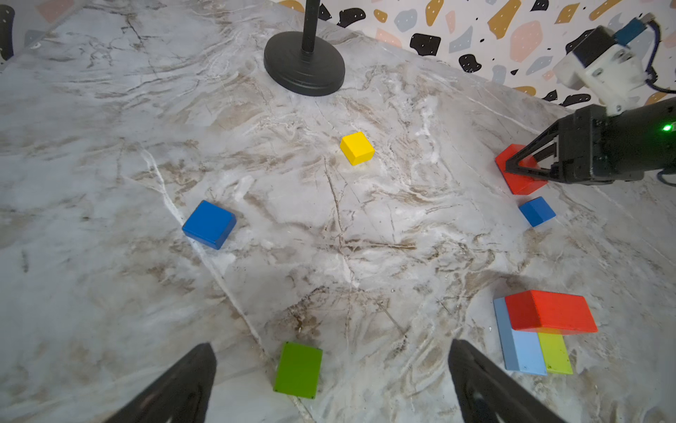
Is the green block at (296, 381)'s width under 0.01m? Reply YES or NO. NO
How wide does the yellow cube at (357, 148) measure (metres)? 0.033m
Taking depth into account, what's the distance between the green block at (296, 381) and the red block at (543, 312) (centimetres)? 20.9cm
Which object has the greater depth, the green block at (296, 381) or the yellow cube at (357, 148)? the yellow cube
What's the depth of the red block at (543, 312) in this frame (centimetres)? 20.2cm
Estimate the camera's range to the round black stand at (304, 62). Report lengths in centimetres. 31.9cm
